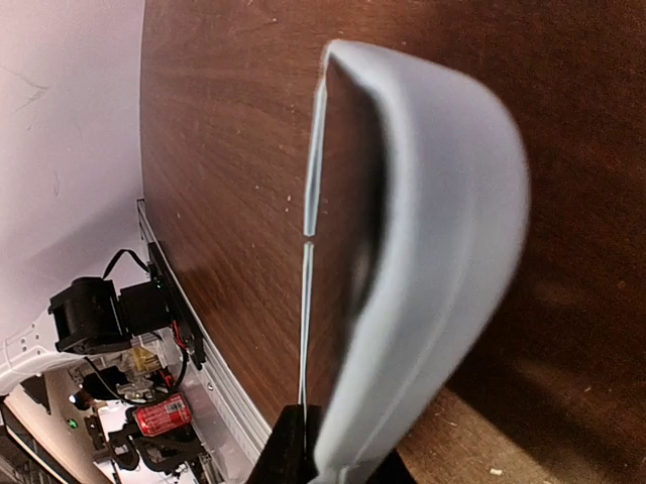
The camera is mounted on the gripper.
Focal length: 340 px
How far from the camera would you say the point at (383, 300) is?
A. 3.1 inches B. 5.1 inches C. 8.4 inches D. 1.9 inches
A
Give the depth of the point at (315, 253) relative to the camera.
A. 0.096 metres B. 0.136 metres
B
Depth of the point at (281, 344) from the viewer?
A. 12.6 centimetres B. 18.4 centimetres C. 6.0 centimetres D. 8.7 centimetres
B
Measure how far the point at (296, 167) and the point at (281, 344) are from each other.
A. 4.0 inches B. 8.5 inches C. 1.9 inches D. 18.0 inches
A
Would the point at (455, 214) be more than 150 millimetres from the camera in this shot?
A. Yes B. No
B
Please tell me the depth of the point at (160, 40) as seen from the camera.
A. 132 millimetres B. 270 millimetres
B
